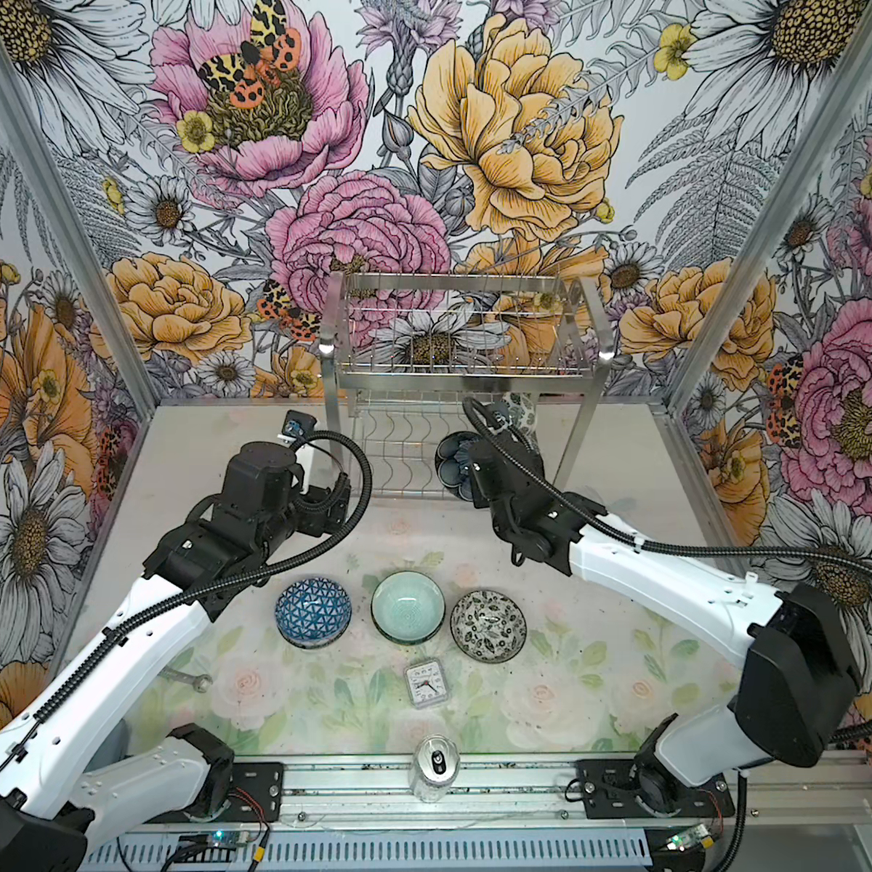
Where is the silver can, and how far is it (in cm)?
(437, 759), 65.5 cm
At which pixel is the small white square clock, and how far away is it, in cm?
(427, 684), 82.6 cm
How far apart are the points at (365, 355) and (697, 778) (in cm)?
88.5
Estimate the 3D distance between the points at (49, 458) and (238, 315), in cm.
42.4
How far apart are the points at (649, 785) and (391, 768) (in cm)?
33.6
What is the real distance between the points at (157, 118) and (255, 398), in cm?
57.8
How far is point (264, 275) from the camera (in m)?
1.029
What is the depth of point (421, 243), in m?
0.986
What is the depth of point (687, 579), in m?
0.502
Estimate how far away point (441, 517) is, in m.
1.043
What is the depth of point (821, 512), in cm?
87.1
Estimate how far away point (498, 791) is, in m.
0.773
